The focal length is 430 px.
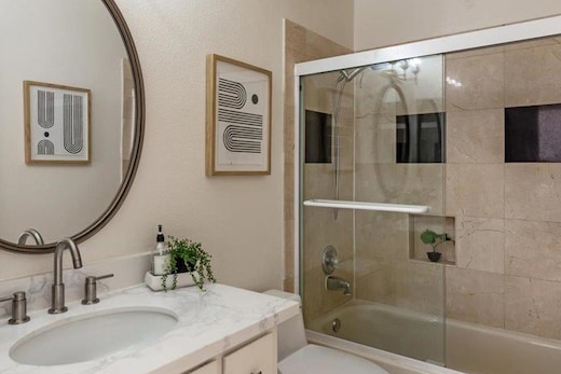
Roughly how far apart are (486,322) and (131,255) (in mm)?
2057

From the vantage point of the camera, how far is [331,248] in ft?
7.71

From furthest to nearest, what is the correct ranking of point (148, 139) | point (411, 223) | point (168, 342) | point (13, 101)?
point (411, 223) > point (148, 139) > point (13, 101) > point (168, 342)

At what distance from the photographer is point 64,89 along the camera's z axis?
1.30 m

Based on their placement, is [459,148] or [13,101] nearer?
[13,101]

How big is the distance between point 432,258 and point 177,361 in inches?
67.8

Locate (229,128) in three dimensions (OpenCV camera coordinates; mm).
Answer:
(-225, -255, 1882)

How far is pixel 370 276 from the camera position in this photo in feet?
7.53

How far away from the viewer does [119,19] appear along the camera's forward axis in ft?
4.71

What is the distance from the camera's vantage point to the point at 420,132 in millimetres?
1990

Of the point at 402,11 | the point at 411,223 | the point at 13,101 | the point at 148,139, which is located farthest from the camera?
the point at 402,11

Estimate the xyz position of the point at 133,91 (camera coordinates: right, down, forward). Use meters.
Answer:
(-0.51, -0.33, 1.49)

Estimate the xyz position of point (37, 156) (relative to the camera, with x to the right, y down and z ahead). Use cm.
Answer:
(-71, -9, 124)

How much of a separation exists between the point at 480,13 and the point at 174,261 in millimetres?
2208

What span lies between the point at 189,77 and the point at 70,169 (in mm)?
615

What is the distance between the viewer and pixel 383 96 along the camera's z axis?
6.85 feet

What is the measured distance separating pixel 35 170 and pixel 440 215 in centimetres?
174

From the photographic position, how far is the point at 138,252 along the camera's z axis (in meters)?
1.53

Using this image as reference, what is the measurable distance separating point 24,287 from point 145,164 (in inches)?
21.8

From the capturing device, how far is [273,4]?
7.12ft

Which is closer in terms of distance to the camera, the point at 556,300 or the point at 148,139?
the point at 148,139

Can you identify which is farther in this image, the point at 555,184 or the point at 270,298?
the point at 555,184

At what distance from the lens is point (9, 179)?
3.90 ft
